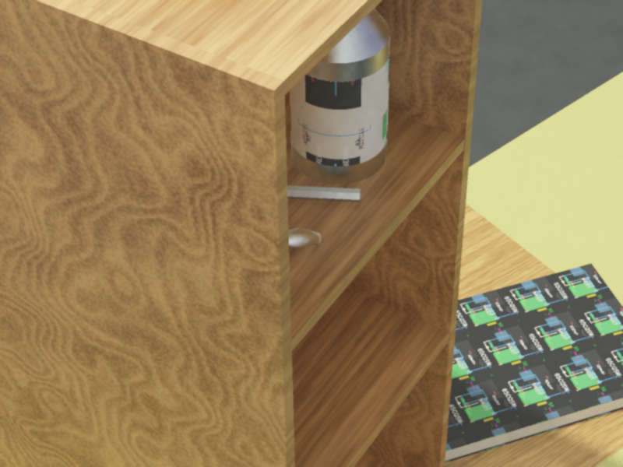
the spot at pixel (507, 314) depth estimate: 1.39 metres
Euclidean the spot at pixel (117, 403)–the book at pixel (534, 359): 0.48 metres
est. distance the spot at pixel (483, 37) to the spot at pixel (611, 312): 1.55 metres
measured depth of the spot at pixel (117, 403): 1.00 metres
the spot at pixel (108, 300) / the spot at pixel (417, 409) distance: 0.36 metres
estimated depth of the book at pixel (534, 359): 1.35 metres
